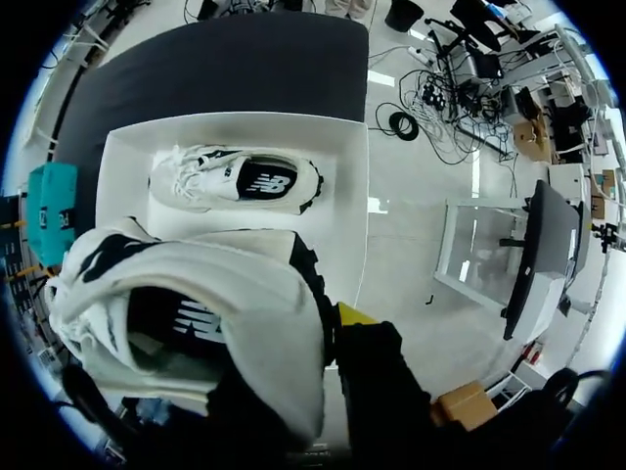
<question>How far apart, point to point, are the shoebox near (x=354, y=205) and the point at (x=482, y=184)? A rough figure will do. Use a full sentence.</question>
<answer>The shoebox near (x=354, y=205) and the point at (x=482, y=184) sit about 161 cm from each other.</answer>
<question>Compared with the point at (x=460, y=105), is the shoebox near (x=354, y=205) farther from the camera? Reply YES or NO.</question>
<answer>NO.</answer>
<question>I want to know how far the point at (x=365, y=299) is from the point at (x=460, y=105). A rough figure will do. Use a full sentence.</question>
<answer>The distance separating the point at (x=365, y=299) and the point at (x=460, y=105) is roughly 152 cm.</answer>
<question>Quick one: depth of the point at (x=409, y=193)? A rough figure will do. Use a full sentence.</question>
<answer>Seen from the camera, the point at (x=409, y=193) lies at a depth of 115 cm.</answer>
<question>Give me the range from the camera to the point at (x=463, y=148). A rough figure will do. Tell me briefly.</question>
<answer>The point at (x=463, y=148) sits 114 cm from the camera.</answer>
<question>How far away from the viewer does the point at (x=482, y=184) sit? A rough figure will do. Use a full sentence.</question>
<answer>The distance from the camera to the point at (x=482, y=184) is 119 cm.</answer>
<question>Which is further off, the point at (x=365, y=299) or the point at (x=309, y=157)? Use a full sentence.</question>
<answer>Ranking the point at (x=365, y=299) and the point at (x=309, y=157) by depth, the farther comes out as the point at (x=365, y=299).</answer>
